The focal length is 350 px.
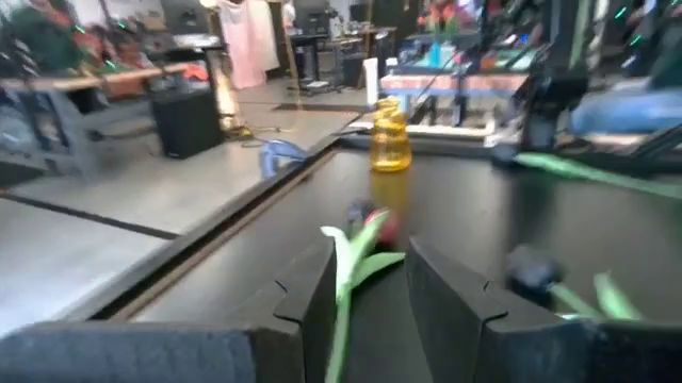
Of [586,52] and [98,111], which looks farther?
[98,111]

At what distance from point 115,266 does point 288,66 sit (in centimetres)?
446.9

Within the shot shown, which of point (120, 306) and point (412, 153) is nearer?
point (120, 306)

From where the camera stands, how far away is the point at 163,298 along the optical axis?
0.324 meters

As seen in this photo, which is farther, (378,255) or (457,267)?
(378,255)

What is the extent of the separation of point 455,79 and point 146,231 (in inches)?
77.58

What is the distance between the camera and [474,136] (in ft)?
2.168

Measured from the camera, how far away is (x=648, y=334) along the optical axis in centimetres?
3.5

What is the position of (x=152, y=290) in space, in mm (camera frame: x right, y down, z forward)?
(-183, 93, 330)

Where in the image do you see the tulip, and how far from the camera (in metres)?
(372, 226), 0.358 metres

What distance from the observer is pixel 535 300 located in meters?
0.290

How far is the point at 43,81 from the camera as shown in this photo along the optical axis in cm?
251.6

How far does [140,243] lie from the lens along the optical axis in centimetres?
201.0

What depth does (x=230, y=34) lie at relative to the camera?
15.975 feet

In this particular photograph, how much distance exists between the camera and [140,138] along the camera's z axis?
11.765 ft

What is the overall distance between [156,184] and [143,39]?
162.4 cm

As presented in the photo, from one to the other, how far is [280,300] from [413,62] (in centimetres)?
197.9

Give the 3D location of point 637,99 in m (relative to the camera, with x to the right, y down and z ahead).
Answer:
(1.367, -0.442, 1.585)
